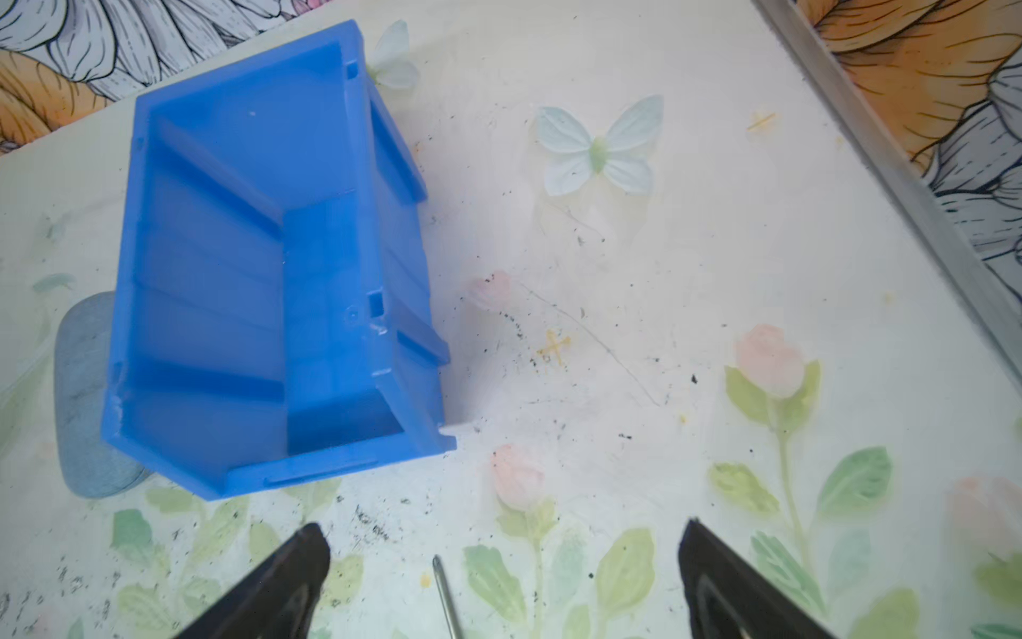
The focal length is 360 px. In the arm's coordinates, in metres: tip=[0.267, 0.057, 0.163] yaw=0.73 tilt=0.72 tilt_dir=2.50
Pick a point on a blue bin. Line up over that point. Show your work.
Blue bin: at (278, 351)
Spot straight below the gripper: (538, 468)
Gap right in the picture ~ -0.200 m
Gap up in the picture ~ 0.081 m
Picture right, in the arm's axes = (cos(yaw), sin(yaw)) = (cos(0.73), sin(0.73)) = (0.745, 0.667)
Picture up, in the arm's axes = (-sin(yaw), cos(yaw)) = (-0.667, 0.745)
Move = gap right * picture right + gap up * picture up = -0.200 * (0.745, 0.667) + 0.081 * (-0.667, 0.745) = (-0.203, -0.073) m
Target = tip + move = (0.267, 0.057) + (-0.203, -0.073) = (0.064, -0.016) m
Length of the move = sqrt((-0.203)**2 + (-0.073)**2) = 0.216 m
Lined up to begin with (within 0.02 m)? 0.216 >= 0.02, so no
